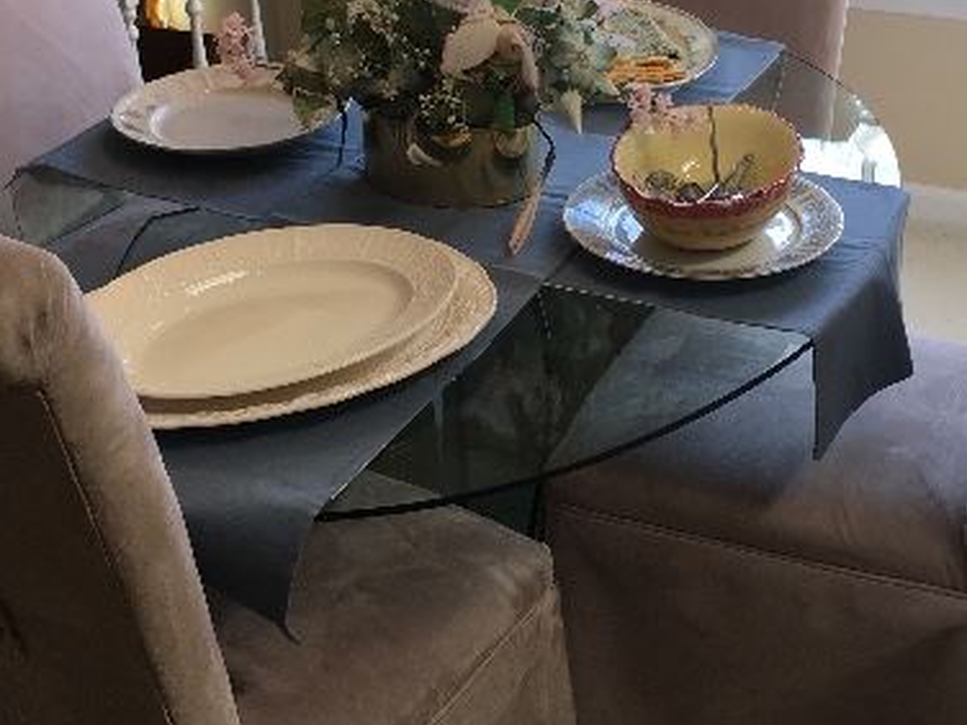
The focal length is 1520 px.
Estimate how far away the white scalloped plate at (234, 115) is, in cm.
199.7
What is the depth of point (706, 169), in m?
1.735
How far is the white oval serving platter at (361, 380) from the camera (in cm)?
139.2
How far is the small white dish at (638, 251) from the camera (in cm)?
163.9
